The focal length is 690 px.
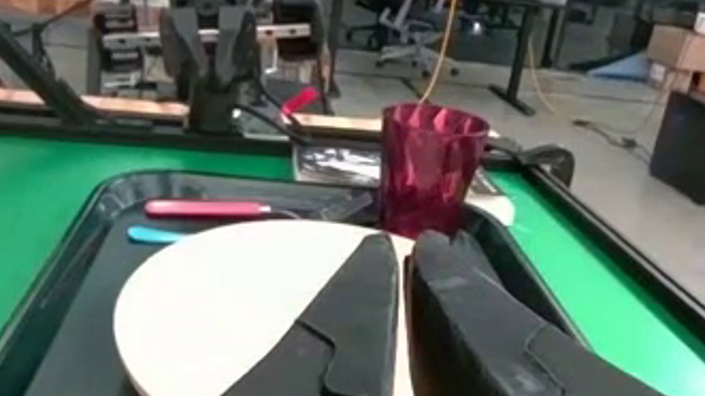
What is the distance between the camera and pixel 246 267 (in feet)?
1.543

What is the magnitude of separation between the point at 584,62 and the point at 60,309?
197.89 inches

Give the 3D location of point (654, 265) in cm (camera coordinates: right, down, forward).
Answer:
(24.8, 5.4, 57.6)

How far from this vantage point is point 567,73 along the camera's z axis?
508.1 centimetres

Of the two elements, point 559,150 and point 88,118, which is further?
point 559,150

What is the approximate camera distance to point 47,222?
532mm

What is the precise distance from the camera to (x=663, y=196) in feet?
10.749

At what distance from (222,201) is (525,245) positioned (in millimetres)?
265

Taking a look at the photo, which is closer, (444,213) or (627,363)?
(627,363)

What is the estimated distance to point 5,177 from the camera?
597 mm

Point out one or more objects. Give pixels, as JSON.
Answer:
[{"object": "mat", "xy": [403, 256]}]

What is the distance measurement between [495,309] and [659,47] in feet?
18.372

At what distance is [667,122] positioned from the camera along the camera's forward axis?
3441 millimetres

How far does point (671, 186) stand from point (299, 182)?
3.218m

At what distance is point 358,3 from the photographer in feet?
14.235

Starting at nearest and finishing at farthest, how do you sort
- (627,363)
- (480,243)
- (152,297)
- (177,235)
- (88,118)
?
(152,297), (627,363), (177,235), (480,243), (88,118)

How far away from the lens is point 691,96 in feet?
10.878

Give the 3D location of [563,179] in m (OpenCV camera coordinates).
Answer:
(0.243, -0.022, 0.805)
